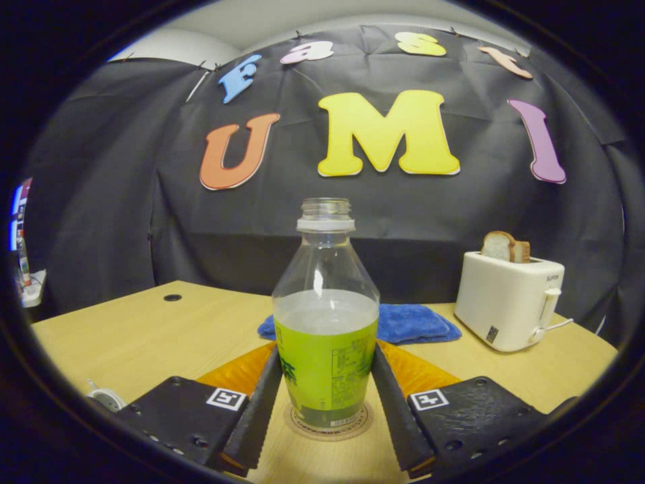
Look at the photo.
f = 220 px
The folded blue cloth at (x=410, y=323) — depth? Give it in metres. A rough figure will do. ~0.35 metres
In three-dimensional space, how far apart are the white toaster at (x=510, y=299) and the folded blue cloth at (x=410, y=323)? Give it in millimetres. ~193 millimetres
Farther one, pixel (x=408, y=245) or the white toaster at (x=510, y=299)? pixel (x=408, y=245)
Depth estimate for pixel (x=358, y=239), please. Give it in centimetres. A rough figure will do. ~51 centimetres
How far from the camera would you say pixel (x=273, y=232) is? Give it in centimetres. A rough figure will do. ~59 centimetres
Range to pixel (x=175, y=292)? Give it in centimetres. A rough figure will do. ~56 centimetres
